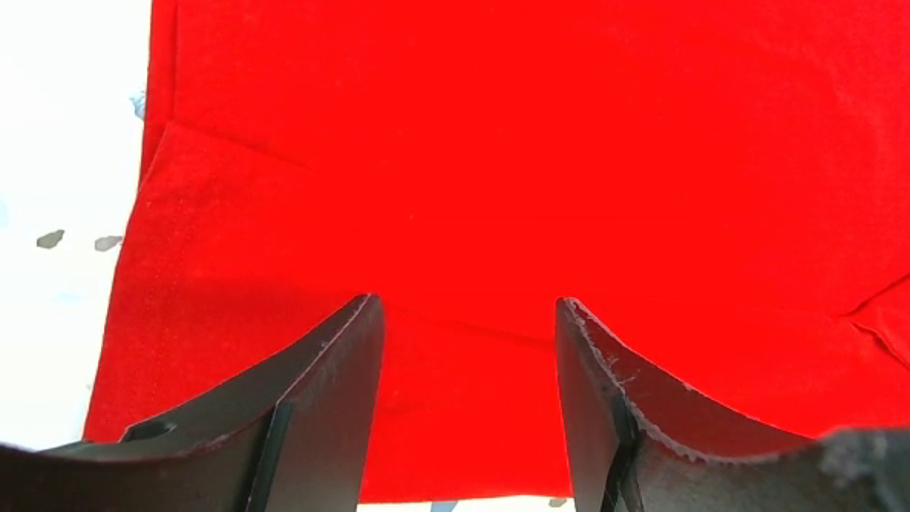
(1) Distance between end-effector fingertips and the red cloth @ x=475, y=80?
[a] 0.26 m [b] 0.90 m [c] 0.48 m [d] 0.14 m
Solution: [d] 0.14 m
